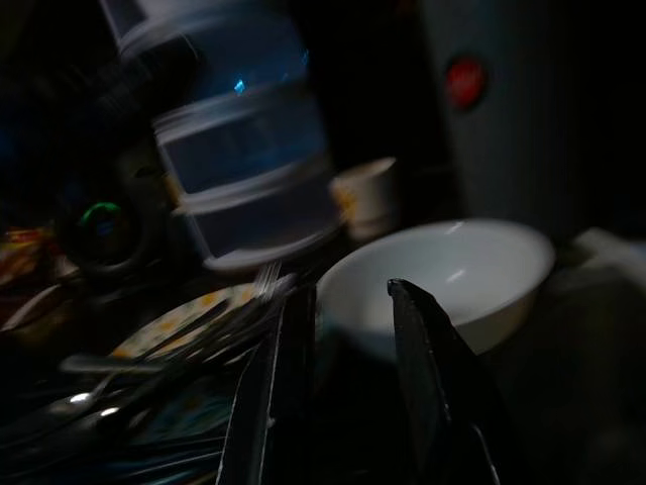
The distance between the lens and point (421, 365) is 7.8 cm.
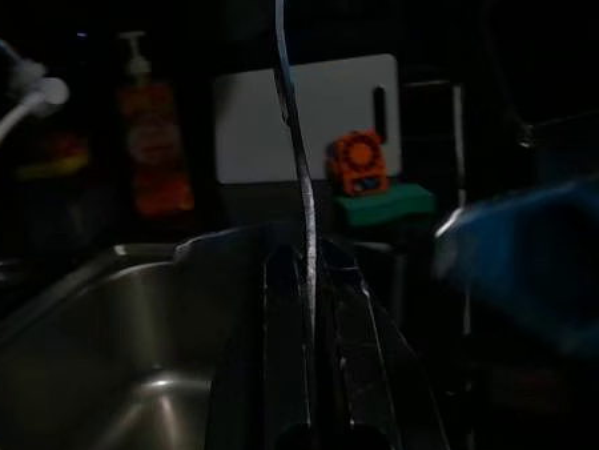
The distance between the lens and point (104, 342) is 64.0 cm.
